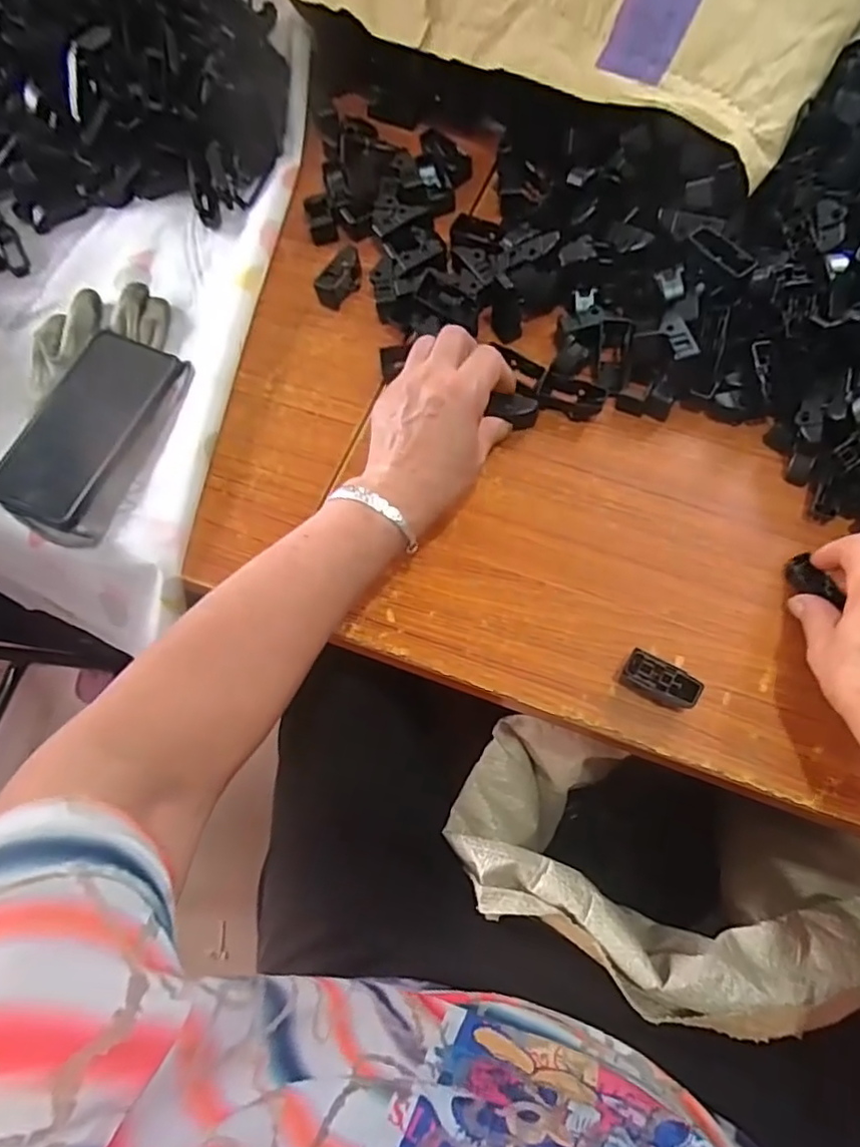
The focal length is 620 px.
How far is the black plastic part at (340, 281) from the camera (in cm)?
50.7
